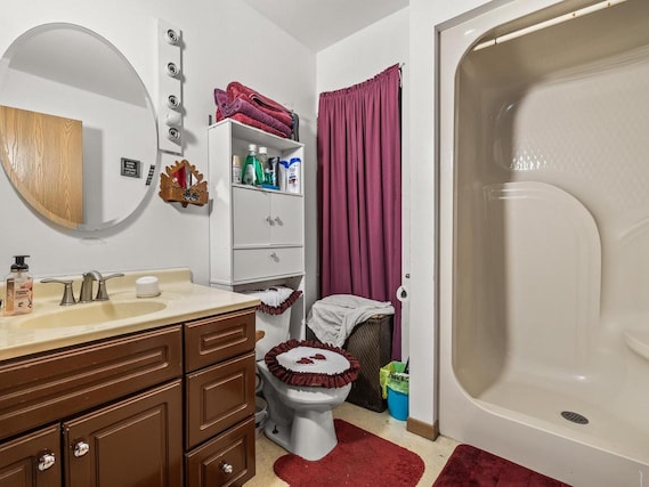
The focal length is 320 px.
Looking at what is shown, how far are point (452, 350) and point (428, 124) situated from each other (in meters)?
1.12

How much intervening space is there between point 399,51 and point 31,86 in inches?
74.9

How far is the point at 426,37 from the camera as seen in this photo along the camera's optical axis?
1602mm

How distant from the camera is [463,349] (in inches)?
69.0

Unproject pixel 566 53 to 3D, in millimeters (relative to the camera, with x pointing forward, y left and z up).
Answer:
(1766, -1262, 998)

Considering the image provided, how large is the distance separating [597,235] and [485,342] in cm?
82

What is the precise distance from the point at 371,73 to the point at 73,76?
1.68m

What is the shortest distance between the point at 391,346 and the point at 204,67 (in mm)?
1925

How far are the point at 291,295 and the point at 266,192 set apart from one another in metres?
0.63

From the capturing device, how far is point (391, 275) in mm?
2064

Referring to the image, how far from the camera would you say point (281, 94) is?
2.16 meters

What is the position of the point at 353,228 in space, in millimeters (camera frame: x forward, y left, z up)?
(2202, -187, 99)

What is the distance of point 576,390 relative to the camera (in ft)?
5.83

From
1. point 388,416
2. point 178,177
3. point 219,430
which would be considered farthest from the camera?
point 388,416

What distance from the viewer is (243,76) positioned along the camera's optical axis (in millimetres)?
1899

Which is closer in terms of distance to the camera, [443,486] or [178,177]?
[443,486]

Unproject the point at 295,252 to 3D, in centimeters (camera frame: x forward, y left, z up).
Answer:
(202, 18, -6)

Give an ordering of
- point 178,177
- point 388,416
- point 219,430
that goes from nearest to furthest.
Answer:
point 219,430 < point 178,177 < point 388,416

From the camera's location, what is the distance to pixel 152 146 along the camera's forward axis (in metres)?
1.46

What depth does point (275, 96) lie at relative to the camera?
2.12 meters

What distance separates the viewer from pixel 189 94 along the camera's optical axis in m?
1.61

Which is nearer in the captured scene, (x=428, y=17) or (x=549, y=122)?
(x=428, y=17)
